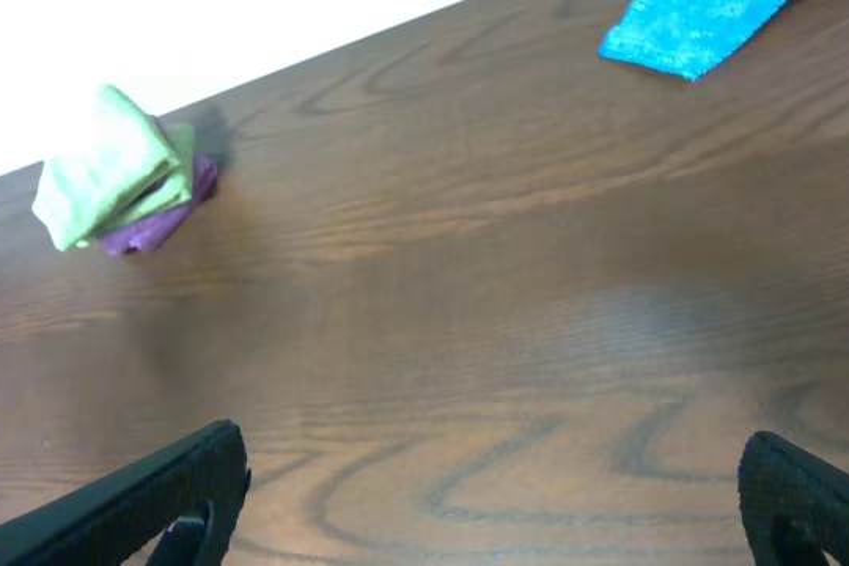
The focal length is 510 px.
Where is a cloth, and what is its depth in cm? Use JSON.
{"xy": [93, 180], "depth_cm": 55.2}
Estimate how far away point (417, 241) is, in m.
0.471
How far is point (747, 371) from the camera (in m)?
0.327
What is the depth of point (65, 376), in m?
0.547
